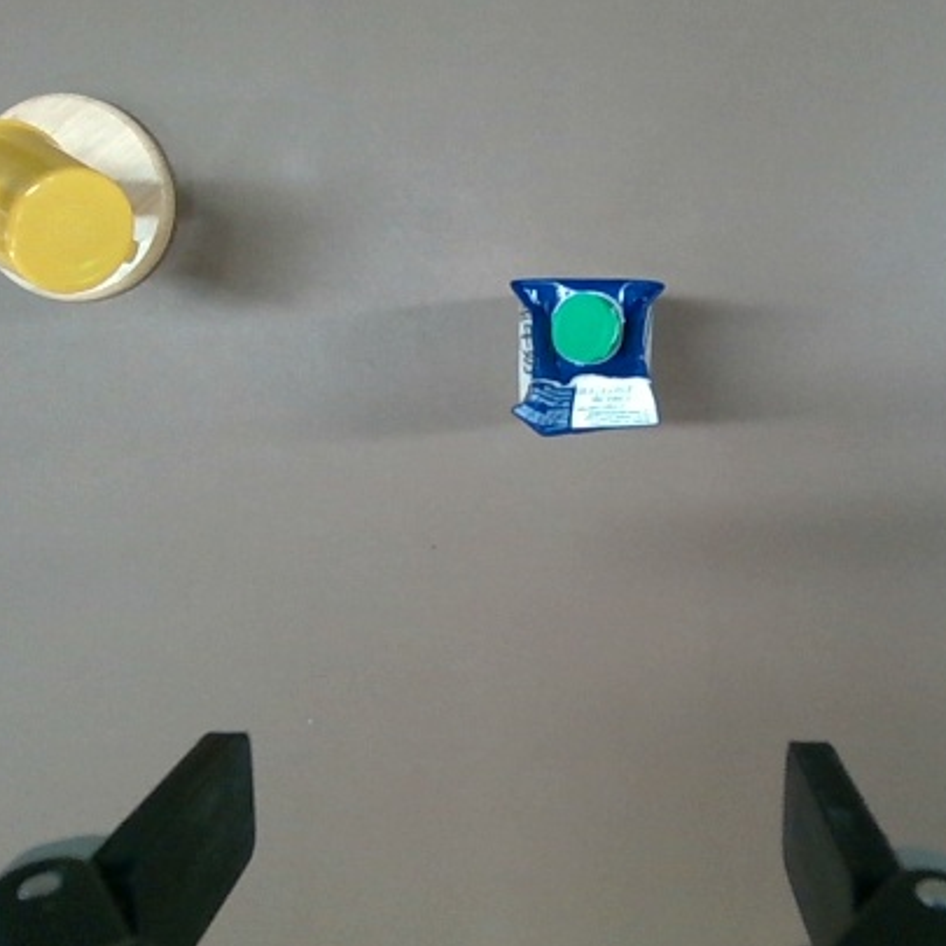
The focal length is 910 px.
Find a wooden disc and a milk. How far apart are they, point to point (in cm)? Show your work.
Wooden disc: at (108, 131), depth ≈ 57.8 cm
Milk: at (592, 356), depth ≈ 39.8 cm
Offset in the image plane ≈ 34.9 cm
Depth offset = 57.8 - 39.8 = 18.0 cm
Straight-line distance = √(offset in the image plane² + depth offset²) = √(34.9² + 18.0²) = 39.3 cm
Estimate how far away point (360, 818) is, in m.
0.648
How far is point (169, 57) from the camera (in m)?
0.579
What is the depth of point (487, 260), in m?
0.596
